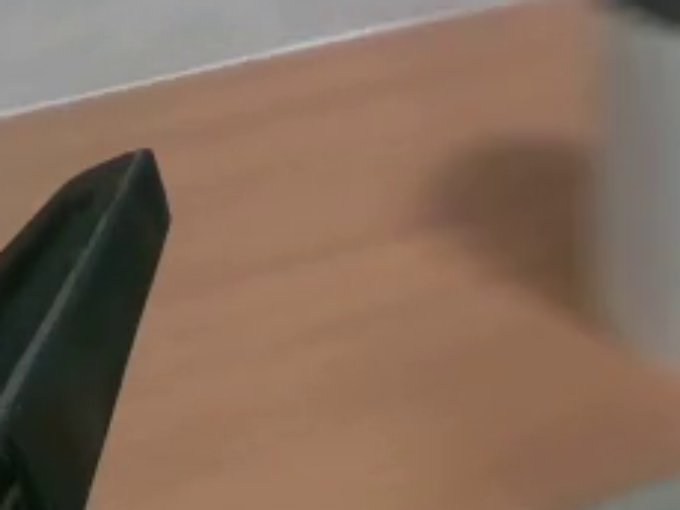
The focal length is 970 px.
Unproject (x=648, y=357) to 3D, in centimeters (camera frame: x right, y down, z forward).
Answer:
(16.6, 5.5, 50.5)

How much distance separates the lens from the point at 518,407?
50.1 centimetres

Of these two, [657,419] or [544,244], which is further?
[544,244]

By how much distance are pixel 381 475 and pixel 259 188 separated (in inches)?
11.16

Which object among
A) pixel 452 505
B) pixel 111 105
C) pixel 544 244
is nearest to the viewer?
pixel 452 505

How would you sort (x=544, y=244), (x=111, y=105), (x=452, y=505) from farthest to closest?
(x=111, y=105) → (x=544, y=244) → (x=452, y=505)

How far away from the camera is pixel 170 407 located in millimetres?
543

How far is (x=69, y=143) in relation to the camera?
0.795 m

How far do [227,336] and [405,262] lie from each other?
119 mm

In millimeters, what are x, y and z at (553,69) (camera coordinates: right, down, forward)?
(182, -156, 796)

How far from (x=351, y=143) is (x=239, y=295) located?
18.1 centimetres

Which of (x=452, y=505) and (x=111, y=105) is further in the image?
(x=111, y=105)

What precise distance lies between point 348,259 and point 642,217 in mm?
218

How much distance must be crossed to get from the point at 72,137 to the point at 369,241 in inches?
11.76

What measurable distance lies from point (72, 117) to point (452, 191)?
34.9 centimetres

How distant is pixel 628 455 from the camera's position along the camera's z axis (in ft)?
1.528

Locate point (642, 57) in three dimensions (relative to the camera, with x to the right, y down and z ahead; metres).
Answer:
(0.133, -0.086, 0.409)

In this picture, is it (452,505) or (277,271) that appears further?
(277,271)

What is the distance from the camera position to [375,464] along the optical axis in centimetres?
48.9

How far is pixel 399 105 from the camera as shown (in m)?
0.775

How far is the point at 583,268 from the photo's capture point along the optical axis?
58.1 centimetres

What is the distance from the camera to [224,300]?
0.608 metres

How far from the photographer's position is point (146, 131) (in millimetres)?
784
